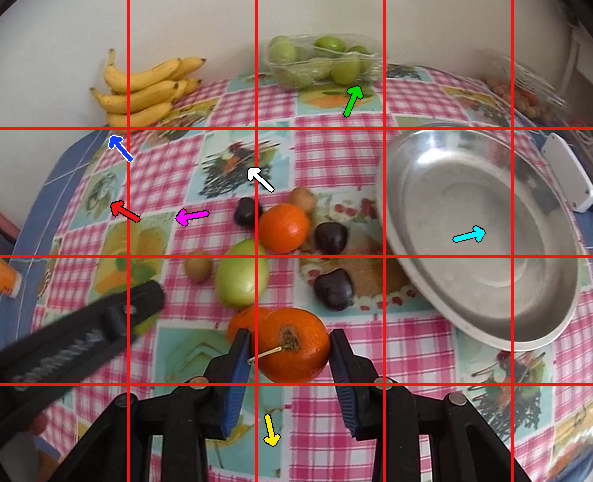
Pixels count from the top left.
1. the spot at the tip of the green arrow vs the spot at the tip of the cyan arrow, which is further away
the spot at the tip of the green arrow
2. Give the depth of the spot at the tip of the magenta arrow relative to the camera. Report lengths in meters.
0.251 m
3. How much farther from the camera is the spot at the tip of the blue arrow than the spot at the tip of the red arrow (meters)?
0.119 m
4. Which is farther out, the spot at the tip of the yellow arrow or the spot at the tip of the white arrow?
the spot at the tip of the white arrow
